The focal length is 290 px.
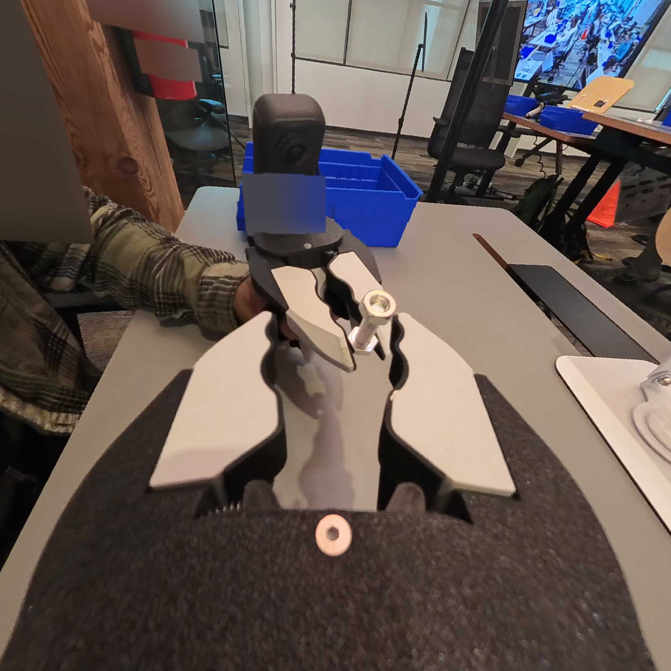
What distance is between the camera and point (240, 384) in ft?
0.280

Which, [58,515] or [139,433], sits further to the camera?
[58,515]

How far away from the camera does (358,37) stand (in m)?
3.817

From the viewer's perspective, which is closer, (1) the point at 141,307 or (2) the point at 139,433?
(2) the point at 139,433

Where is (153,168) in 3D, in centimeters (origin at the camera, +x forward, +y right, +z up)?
(65.3, -41.2, 37.8)

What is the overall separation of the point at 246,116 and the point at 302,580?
501.1cm

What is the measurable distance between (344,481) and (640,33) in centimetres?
554.9

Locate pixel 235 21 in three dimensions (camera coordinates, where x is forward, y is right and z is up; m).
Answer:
(3.317, -1.141, 3.611)

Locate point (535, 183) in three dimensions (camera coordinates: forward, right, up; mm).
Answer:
(2285, 1595, 1205)

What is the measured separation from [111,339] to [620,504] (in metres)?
1.547

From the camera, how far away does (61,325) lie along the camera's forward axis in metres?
0.338

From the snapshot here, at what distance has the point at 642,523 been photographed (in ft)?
0.819

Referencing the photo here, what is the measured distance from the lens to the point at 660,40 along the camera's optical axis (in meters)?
4.083

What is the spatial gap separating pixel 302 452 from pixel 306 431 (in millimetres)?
21

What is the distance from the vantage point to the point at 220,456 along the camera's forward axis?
6.5cm

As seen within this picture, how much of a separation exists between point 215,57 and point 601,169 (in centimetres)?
546.1

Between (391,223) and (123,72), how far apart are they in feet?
1.865

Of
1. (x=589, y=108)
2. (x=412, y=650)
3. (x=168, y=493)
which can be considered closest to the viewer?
(x=412, y=650)

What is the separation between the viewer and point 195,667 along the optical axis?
36 millimetres

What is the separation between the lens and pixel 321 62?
153.25 inches

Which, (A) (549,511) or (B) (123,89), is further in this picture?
(B) (123,89)

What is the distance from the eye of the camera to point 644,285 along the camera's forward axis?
2.118m

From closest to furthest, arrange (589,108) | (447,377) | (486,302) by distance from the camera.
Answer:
(447,377) → (486,302) → (589,108)
